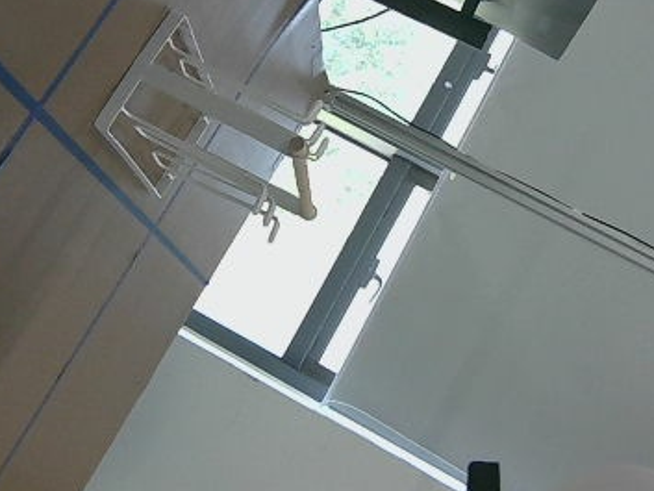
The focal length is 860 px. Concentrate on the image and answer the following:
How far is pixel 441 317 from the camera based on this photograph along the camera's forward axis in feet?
8.694

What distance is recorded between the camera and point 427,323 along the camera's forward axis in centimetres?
265.2

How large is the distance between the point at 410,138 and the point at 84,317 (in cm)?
67.9

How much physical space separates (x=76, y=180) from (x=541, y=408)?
2.087m

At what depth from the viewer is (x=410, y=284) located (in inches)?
104.88

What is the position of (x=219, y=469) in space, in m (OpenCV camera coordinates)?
(-0.297, 0.621, 2.477)

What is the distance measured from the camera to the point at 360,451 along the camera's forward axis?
8.086 feet

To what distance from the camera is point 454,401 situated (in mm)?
2633

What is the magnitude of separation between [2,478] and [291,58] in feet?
2.138

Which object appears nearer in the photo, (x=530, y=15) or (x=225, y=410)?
(x=530, y=15)

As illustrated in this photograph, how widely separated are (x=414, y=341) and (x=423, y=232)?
33.5 cm

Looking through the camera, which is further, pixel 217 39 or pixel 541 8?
pixel 541 8

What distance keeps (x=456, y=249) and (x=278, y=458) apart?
2.657 feet

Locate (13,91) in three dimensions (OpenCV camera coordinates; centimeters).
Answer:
(-22.5, -11.1, 62.6)

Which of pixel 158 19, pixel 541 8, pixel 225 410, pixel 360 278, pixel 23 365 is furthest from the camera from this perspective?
pixel 360 278

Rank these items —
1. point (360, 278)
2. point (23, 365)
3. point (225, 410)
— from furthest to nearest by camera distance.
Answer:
point (360, 278) > point (225, 410) > point (23, 365)

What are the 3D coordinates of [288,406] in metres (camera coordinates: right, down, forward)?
(-0.108, 0.452, 2.486)

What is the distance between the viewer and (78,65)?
0.692 m

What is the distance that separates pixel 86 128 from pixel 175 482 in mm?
1893

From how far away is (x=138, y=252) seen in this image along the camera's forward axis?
1.059m

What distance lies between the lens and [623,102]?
263.8 cm

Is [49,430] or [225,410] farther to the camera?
[225,410]

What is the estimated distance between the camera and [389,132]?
4.828 ft
